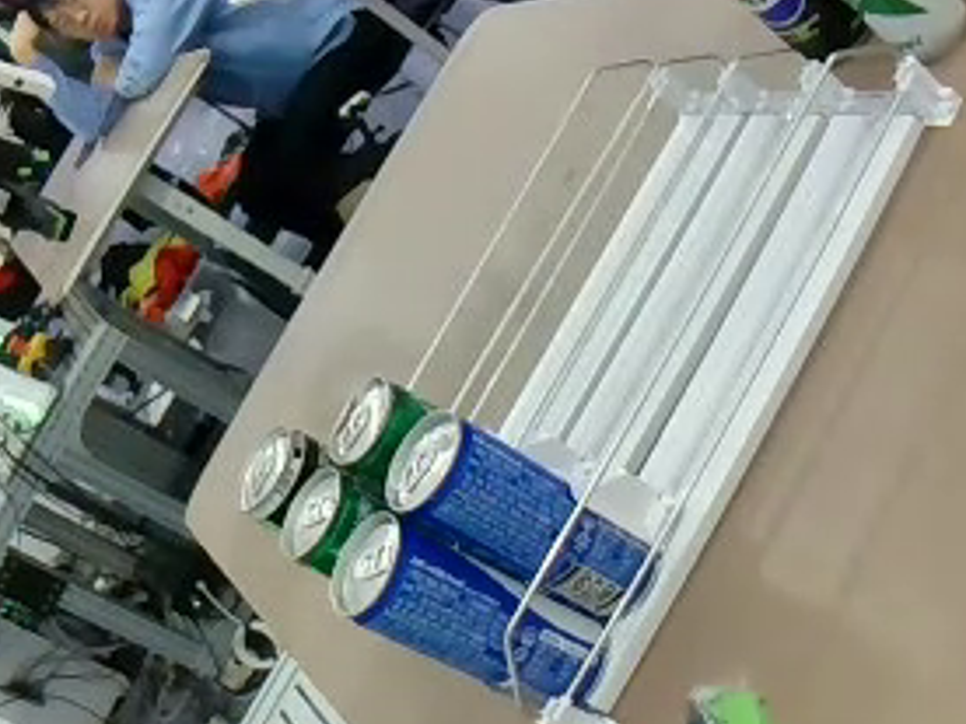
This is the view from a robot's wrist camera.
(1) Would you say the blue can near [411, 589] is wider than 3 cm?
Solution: Yep
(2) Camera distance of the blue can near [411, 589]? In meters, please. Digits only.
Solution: 0.559
